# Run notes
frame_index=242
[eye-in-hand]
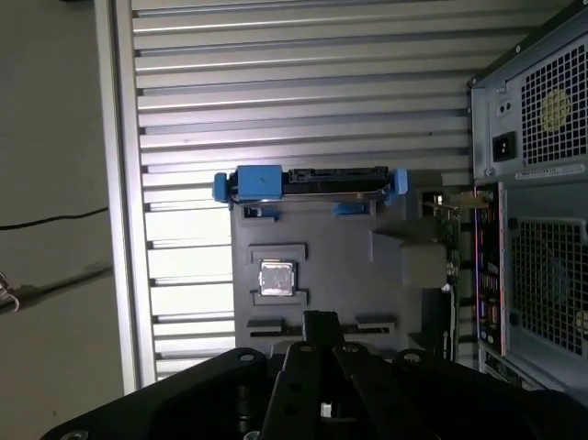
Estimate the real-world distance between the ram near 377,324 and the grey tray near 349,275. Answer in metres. The grey tray near 349,275 lies at a distance from the ram near 377,324 of about 0.054 meters.
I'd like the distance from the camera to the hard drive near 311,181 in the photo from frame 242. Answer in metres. Seen from the camera, the hard drive near 311,181 in the photo from frame 242 lies at a depth of 0.221 meters.
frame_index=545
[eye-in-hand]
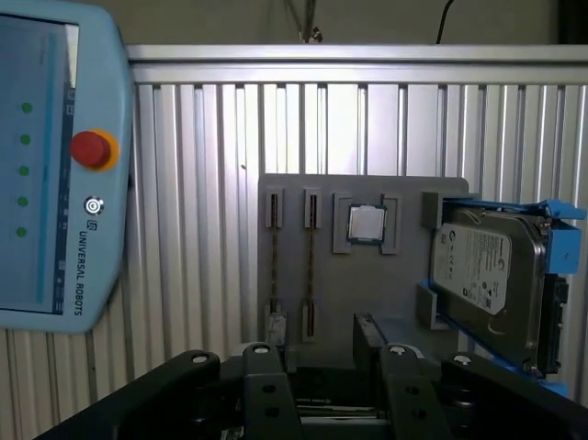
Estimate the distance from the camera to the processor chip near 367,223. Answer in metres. The distance from the camera to the processor chip near 367,223 is 0.346 meters.
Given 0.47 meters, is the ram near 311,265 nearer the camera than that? yes
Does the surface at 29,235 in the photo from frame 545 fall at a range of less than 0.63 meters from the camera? yes
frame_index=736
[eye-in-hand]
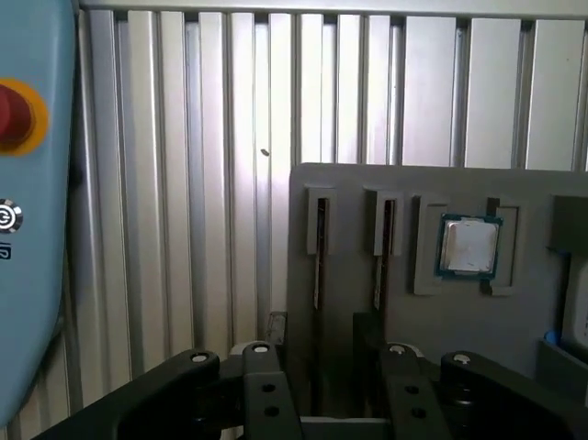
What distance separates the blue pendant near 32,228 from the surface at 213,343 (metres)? Measured in 3D, the distance from the blue pendant near 32,228 to the surface at 213,343 is 0.121 meters.
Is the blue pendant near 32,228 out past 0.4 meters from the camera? no
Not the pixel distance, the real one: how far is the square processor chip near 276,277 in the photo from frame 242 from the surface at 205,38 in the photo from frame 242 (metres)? Taking depth into account, the square processor chip near 276,277 in the photo from frame 242 and the surface at 205,38 in the photo from frame 242 are 0.255 meters apart.
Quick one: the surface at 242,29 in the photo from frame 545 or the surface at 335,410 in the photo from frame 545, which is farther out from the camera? Of the two, the surface at 335,410 in the photo from frame 545 and the surface at 242,29 in the photo from frame 545, the farther is the surface at 242,29 in the photo from frame 545.
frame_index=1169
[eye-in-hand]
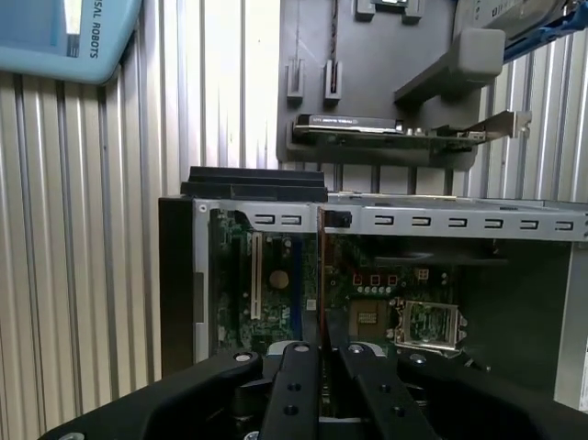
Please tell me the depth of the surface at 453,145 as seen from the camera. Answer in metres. The depth of the surface at 453,145 is 0.321 meters.
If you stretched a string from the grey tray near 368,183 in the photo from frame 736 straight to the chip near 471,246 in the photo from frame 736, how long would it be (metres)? The distance separating the grey tray near 368,183 in the photo from frame 736 and the chip near 471,246 in the photo from frame 736 is roughly 0.070 meters.
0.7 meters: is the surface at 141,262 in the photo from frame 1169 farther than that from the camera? no
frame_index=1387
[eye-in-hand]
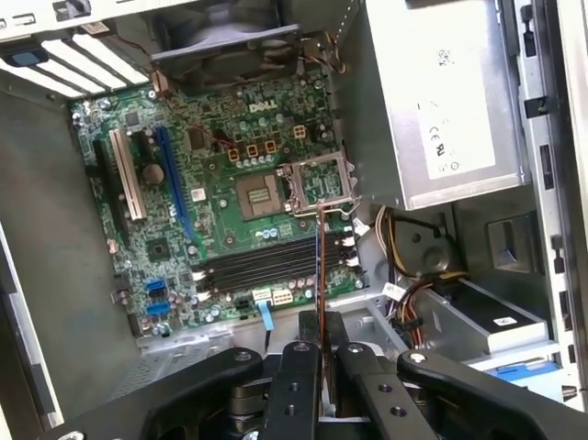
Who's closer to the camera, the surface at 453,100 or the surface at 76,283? Weighing the surface at 453,100 against the surface at 76,283 for camera distance, the nearer is the surface at 453,100.
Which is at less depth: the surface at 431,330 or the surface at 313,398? Looking at the surface at 431,330 and the surface at 313,398, the camera sits closer to the surface at 313,398.
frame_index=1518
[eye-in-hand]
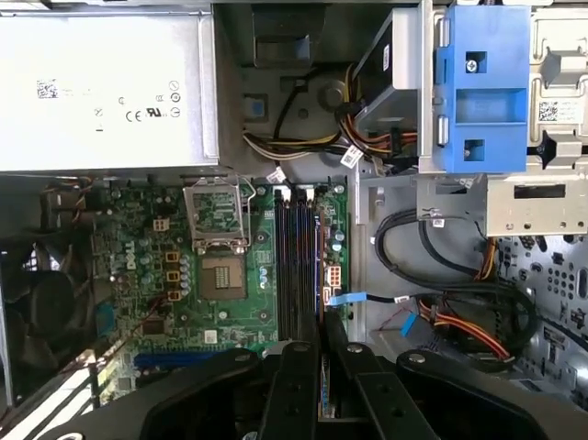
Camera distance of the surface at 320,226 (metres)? The distance from the camera to the surface at 320,226 is 0.336 meters.
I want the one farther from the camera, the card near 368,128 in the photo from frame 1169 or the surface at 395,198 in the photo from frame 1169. Between the card near 368,128 in the photo from frame 1169 and the surface at 395,198 in the photo from frame 1169, the object deeper in the scene is the surface at 395,198 in the photo from frame 1169.
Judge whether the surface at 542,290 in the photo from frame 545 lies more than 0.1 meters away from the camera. yes
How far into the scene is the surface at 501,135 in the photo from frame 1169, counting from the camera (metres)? In camera coordinates, the surface at 501,135 in the photo from frame 1169 has a depth of 0.271 meters.
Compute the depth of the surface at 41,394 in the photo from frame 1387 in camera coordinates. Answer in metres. The surface at 41,394 in the photo from frame 1387 sits 0.215 meters from the camera.
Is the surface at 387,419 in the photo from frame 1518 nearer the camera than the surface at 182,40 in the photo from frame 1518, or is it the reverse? Out of the surface at 387,419 in the photo from frame 1518 and the surface at 182,40 in the photo from frame 1518, closest to the camera is the surface at 387,419 in the photo from frame 1518.
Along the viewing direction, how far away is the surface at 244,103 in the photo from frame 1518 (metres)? The camera sees the surface at 244,103 in the photo from frame 1518 at a depth of 0.332 meters.
